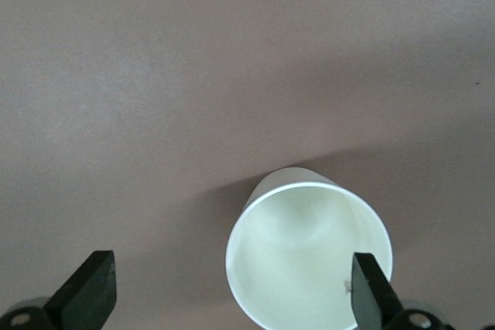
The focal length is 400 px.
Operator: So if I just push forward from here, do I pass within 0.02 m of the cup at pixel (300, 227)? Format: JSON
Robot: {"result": false}
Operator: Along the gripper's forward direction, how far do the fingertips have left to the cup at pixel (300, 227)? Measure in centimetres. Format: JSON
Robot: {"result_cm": 10.1}
